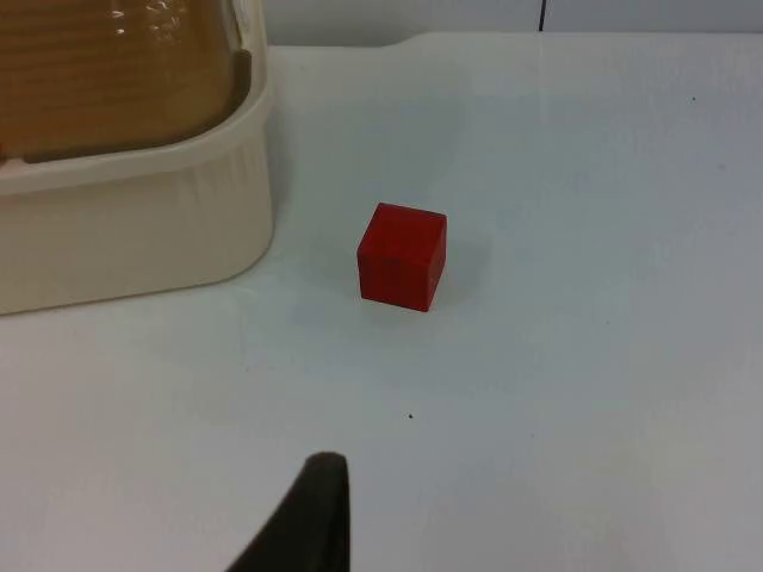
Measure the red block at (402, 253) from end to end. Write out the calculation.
Physical span ≈ 6.7 cm
Edges: (391, 303), (412, 209)
Span in pixels = √((412 − 391)² + (303 − 209)²) = 96 px
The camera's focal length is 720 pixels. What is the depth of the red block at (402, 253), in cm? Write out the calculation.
Distance from the camera = focal length × physical span ÷ span in pixels = 720 × 6.7 ÷ 96 = 50.2 cm
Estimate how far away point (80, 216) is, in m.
0.44
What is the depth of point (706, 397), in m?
0.45
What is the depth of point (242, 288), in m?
0.52
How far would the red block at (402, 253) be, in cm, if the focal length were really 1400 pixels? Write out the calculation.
Distance from the camera = focal length × physical span ÷ span in pixels = 1400 × 6.7 ÷ 96 = 97.7 cm
